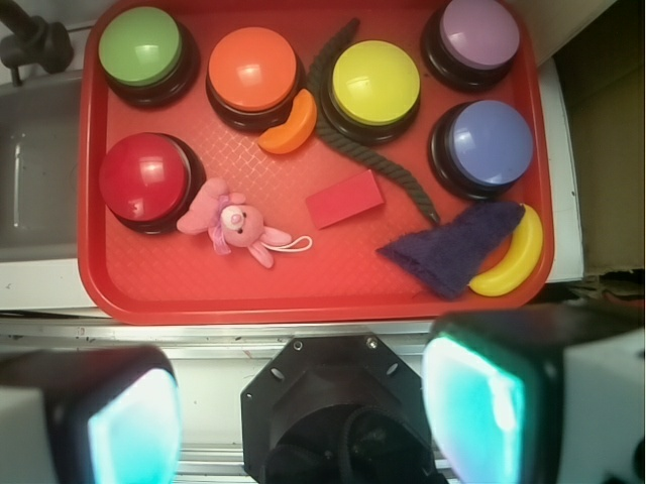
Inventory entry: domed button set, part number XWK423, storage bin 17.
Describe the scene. A red tray holds domed buttons in several colours, a pink plush toy, a dark twisted cord, a red block and a dark purple cloth. A yellow banana-shaped item and an orange curved piece are also on the tray. A grey basin is partly visible on the left, and dark gripper parts with a blue-green glow are at the bottom.
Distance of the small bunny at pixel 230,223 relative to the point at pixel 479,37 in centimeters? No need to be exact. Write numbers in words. Twenty-six centimetres
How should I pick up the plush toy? Grip its body gently, avoiding the loop.
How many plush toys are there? One
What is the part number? The part number is XWK423.
